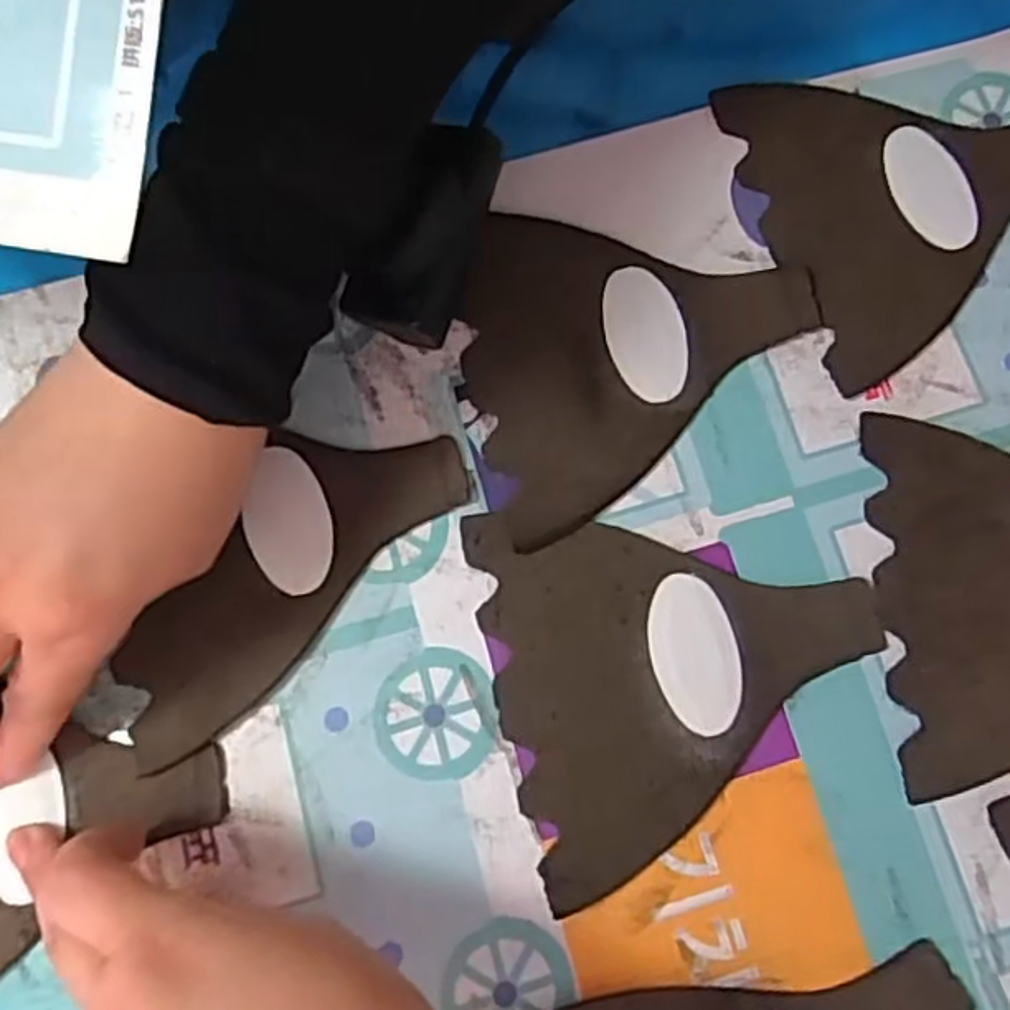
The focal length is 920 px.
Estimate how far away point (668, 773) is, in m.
0.298
